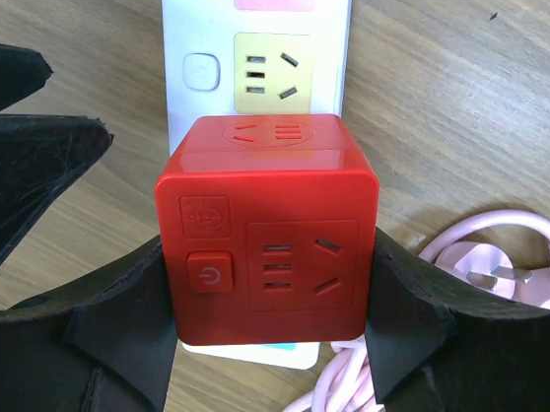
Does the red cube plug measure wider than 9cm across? no
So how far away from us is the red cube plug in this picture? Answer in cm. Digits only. 10.2
